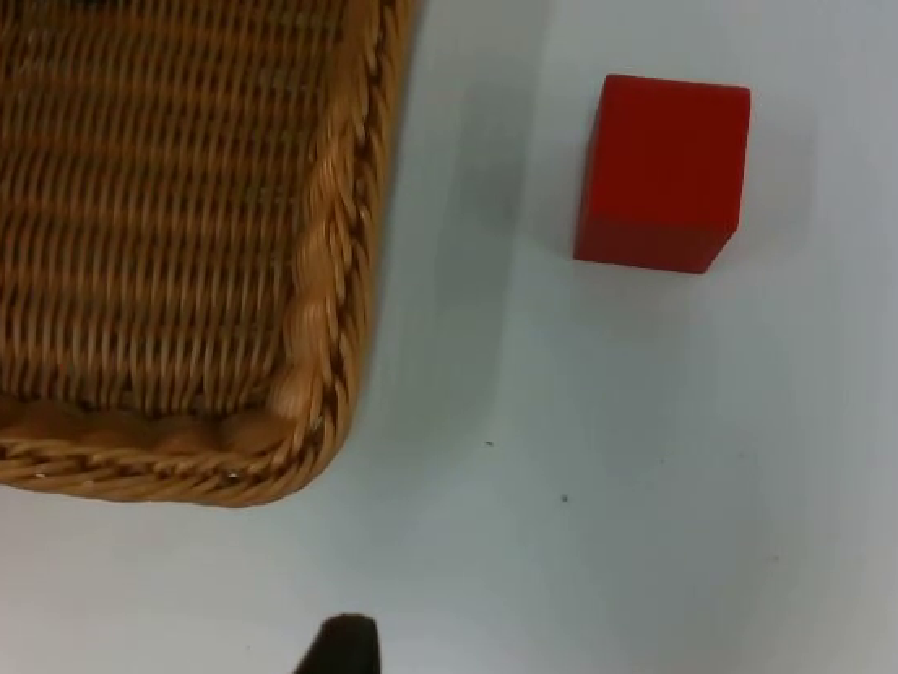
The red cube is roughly 51 mm across.
